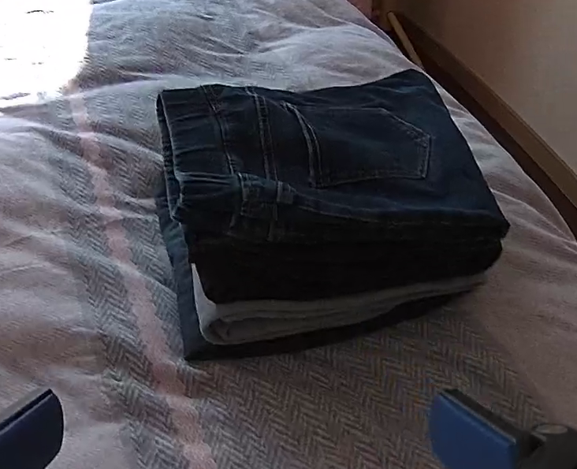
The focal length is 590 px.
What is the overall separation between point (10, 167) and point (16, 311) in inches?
9.44

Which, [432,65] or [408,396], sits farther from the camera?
[432,65]

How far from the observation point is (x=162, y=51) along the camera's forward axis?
35.85 inches

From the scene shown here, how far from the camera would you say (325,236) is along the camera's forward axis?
1.565ft

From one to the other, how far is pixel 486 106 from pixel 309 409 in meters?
1.704

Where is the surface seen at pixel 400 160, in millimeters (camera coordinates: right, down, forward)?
(105, -69, 541)

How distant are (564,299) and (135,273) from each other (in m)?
0.472

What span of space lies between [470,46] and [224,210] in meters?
1.784

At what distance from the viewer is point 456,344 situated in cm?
56.6

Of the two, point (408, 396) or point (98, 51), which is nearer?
point (408, 396)

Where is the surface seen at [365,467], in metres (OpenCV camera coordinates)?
(0.068, 0.199, 0.474)

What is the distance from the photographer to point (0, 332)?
1.783 feet

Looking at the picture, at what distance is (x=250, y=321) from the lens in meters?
0.535

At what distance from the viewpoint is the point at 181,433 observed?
491 mm

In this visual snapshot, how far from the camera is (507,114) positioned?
6.179ft

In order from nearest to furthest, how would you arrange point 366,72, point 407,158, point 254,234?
point 254,234
point 407,158
point 366,72

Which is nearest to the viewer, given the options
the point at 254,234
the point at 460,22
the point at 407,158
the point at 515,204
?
the point at 254,234

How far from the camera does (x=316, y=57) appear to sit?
35.10 inches

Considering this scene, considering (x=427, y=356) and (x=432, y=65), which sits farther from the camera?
(x=432, y=65)

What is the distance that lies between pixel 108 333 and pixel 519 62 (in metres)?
1.658

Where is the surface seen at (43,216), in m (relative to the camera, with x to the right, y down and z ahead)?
(-0.291, -0.023, 0.659)

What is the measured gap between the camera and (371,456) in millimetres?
482

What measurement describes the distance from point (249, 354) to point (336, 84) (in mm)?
457
